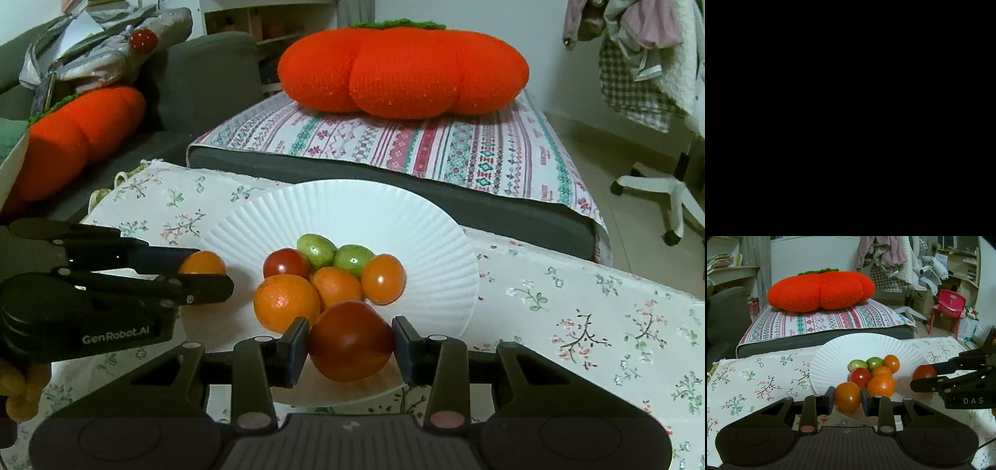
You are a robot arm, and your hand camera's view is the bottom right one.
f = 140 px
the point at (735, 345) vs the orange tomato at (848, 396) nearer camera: the orange tomato at (848, 396)
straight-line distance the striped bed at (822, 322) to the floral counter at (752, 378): 222 millimetres
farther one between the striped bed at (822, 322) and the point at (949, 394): the striped bed at (822, 322)
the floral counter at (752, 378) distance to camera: 221 millimetres
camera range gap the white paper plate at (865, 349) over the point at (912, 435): 237 millimetres
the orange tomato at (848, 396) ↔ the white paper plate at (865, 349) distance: 165 millimetres
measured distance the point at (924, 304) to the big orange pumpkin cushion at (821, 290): 1947 millimetres
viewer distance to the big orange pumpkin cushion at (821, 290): 309 millimetres
